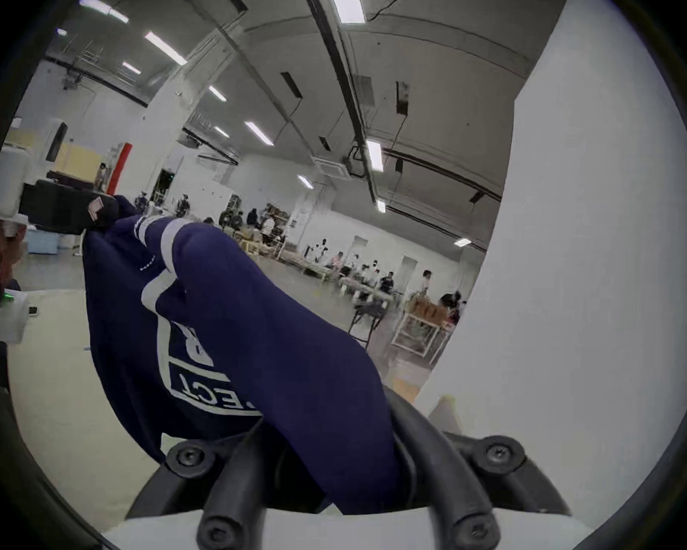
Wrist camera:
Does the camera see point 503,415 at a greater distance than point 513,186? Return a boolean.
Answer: False
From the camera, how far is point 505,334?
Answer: Approx. 54.9 cm
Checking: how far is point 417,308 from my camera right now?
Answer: Approx. 404.2 cm
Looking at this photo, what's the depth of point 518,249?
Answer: Approx. 65.0 cm
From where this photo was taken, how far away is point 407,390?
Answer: Approx. 233.2 cm
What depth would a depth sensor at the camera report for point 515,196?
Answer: Approx. 76.9 cm
